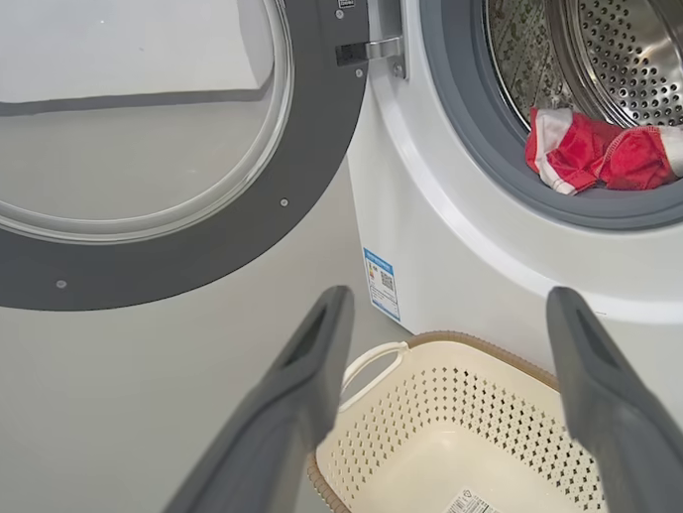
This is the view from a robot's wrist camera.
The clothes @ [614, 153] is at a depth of 0.405 m.
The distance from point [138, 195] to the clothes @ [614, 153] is 0.429 m.
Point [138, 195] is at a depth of 0.471 m.
